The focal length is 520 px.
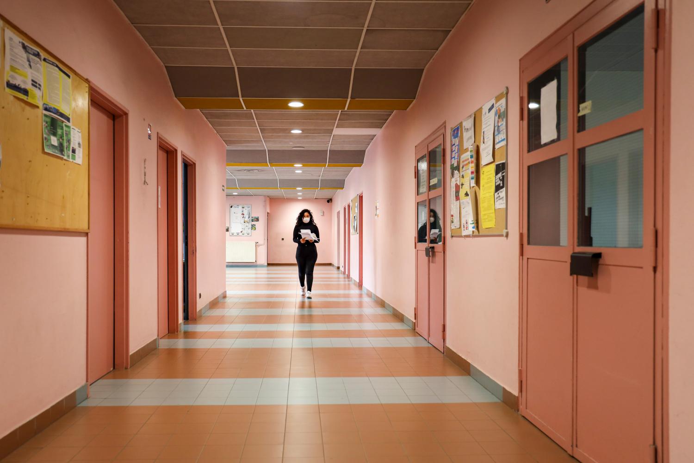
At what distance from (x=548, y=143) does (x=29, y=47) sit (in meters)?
2.91

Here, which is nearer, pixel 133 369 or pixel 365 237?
pixel 133 369

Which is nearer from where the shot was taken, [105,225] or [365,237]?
[105,225]

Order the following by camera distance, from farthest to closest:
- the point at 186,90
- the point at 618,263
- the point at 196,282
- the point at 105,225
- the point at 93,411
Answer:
the point at 196,282, the point at 186,90, the point at 105,225, the point at 93,411, the point at 618,263

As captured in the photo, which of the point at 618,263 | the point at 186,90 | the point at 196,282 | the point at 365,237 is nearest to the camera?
the point at 618,263

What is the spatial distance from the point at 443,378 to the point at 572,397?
159cm

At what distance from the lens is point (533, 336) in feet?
10.1

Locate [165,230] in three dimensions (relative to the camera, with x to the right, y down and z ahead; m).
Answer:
(-2.07, -0.01, 5.92)

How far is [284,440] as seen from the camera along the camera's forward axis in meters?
2.87

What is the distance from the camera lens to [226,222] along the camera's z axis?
883 inches

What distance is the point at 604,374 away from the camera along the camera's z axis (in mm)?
2361

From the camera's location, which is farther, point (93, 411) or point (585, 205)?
point (93, 411)

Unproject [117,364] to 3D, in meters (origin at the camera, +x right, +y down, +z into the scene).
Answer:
(-1.95, 1.13, 4.41)

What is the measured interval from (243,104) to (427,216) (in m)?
2.63

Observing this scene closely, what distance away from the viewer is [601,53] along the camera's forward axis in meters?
2.44

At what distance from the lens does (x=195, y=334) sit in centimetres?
604

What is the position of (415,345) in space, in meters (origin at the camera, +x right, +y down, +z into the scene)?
(0.72, 1.20, 5.48)

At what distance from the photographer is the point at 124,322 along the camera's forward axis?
4.38 meters

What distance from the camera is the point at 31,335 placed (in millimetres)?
2857

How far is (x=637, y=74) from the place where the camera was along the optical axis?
85.2 inches

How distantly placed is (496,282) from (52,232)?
2904 mm

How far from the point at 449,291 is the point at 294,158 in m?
6.99

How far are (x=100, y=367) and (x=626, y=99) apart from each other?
159 inches
